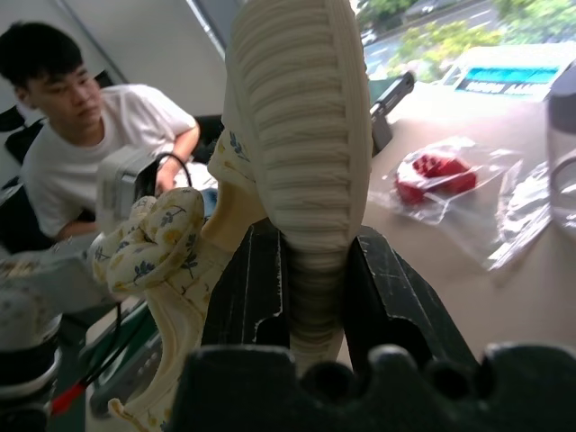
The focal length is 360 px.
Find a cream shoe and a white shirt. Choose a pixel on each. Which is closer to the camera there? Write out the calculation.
Cream shoe: at (291, 161), depth ≈ 7.2 cm
White shirt: at (140, 117), depth ≈ 96.1 cm
Compare the depths: 7.2 < 96.1
Closer to the camera: cream shoe
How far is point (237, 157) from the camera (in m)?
0.108
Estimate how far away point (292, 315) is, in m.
0.086
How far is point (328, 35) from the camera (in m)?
0.068
